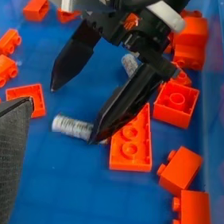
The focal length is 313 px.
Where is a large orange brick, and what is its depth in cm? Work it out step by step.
Pixel: (131, 144)
Endpoints: (110, 138), (150, 138)
Apparent span = 150 - 110 = 40 px
Physical span ≈ 2.9 cm
Distance = focal length · physical span / apparent span = 313 · 2.9 / 40 = 22.7 cm
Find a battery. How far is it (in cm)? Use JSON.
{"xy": [70, 126], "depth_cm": 24.5}
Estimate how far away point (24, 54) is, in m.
0.32
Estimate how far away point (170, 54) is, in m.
0.31
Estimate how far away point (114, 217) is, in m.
0.20
